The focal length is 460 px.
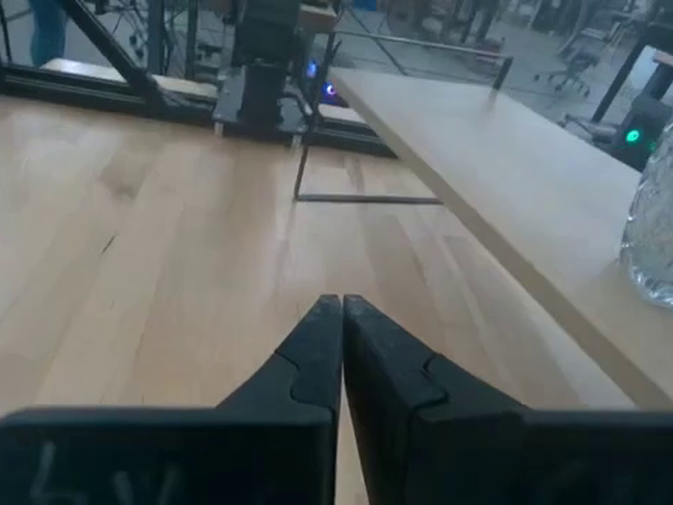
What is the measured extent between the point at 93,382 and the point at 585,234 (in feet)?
0.973

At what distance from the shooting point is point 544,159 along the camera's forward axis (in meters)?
0.349

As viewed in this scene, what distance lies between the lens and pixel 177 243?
1.300 ft

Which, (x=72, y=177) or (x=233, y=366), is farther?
(x=72, y=177)

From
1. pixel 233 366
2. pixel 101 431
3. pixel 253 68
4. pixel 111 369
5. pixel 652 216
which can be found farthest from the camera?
pixel 253 68

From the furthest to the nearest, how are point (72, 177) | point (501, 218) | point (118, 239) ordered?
point (72, 177) > point (118, 239) > point (501, 218)

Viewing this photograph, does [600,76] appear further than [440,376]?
Yes

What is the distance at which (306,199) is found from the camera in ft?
1.686

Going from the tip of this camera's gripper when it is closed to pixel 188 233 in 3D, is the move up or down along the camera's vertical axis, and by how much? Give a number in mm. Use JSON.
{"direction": "up", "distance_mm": 36}

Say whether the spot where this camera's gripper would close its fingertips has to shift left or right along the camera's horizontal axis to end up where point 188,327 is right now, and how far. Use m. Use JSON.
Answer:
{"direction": "left", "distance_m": 0.109}

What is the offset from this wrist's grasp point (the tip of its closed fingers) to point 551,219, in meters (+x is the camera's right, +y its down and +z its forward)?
(0.117, -0.036, 0.152)

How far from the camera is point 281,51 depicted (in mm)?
568

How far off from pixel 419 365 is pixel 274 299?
0.996 ft

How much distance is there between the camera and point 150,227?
15.95 inches

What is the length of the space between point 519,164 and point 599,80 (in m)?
4.397

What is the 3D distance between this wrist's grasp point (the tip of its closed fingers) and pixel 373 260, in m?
0.342

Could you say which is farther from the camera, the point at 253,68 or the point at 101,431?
the point at 253,68

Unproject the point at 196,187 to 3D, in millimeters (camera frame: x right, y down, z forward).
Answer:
(-152, -71, 481)

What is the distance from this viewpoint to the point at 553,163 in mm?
343

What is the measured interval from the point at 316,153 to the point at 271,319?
33.1cm

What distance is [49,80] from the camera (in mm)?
570

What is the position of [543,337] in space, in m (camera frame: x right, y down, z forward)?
(0.180, 0.074, 0.416)

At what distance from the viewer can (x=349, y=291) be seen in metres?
0.403

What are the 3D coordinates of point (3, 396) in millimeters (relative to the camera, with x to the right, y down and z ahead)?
(-193, 83, 245)

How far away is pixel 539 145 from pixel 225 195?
11.82 inches

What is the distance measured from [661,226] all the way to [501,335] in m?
0.216

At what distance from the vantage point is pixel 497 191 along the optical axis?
0.276m
